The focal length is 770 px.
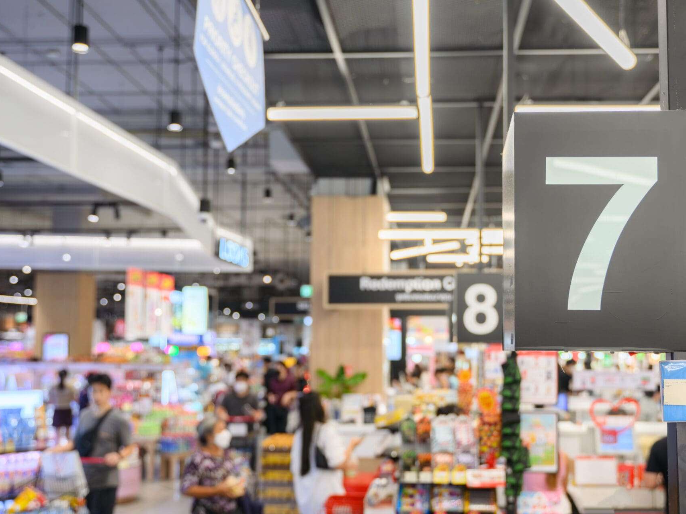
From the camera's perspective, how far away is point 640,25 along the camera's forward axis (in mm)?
5774

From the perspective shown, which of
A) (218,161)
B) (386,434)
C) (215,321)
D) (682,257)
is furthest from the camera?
(215,321)

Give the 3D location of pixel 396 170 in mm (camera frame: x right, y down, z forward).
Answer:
(839, -1365, 12052)

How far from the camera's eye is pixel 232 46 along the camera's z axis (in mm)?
3156

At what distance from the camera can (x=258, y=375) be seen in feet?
88.8

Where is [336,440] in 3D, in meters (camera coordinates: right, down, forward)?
(-0.05, 1.45, 6.07)

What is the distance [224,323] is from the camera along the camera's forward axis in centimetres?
5920

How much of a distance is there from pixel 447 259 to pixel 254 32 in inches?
346

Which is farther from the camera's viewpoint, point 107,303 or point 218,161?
point 107,303

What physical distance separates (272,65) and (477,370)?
31.5ft

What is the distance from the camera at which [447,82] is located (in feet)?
24.9

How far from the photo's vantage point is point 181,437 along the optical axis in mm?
12369

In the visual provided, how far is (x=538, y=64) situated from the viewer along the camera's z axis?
6.86 metres

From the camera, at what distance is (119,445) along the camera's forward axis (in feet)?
21.4

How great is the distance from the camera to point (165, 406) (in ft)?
44.8

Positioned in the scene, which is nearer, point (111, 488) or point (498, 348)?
point (111, 488)

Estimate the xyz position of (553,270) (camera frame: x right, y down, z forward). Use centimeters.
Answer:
(60, 4, 220)

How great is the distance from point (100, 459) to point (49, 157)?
2783 mm

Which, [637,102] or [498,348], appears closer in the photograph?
[637,102]

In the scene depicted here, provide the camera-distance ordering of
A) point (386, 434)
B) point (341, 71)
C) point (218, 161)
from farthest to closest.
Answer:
point (218, 161), point (386, 434), point (341, 71)

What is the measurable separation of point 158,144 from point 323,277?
13.6 feet

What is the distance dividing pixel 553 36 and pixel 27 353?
19.1 meters

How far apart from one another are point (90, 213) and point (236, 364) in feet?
36.3
